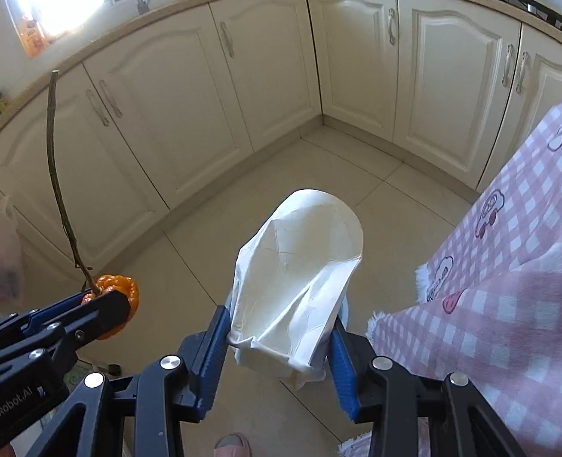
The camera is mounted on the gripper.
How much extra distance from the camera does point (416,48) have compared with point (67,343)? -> 22.1 inches
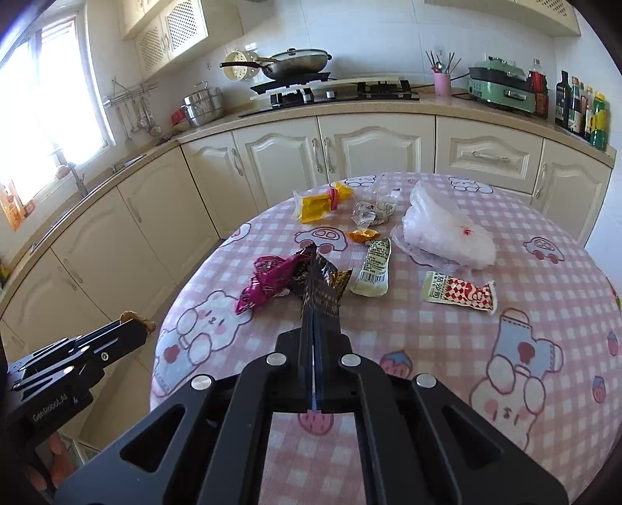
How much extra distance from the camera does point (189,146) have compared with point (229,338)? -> 33.3 inches
